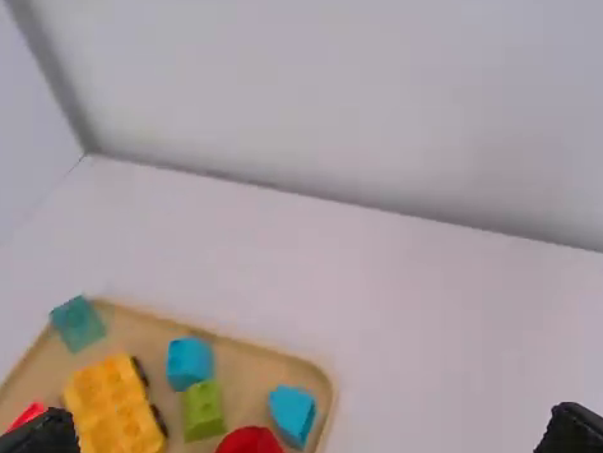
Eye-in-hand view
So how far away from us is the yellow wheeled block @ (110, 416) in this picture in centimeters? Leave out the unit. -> 36.3
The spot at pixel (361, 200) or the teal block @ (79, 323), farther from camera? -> spot at pixel (361, 200)
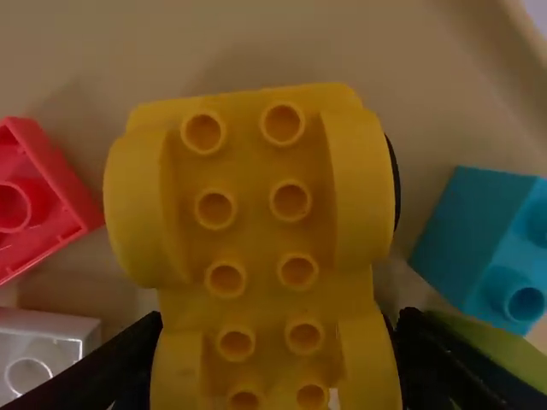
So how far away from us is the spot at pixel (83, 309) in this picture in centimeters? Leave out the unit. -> 10.2
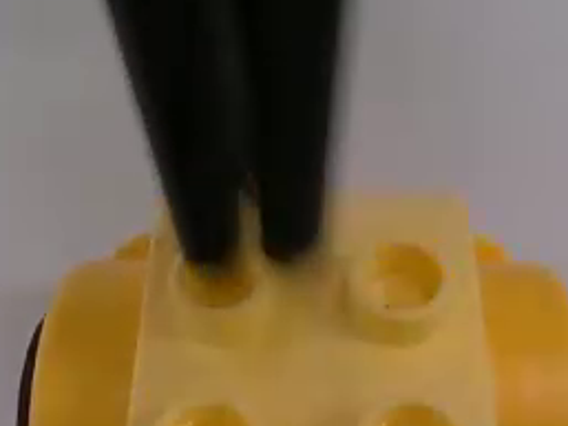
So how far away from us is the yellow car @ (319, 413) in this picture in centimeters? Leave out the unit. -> 7.1
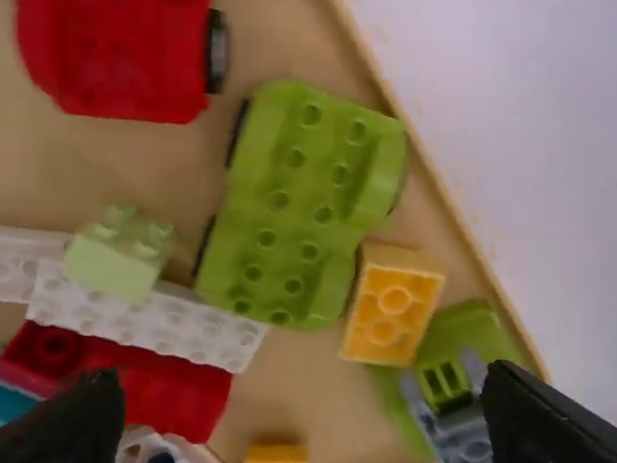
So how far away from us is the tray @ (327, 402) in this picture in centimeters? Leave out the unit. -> 23.4
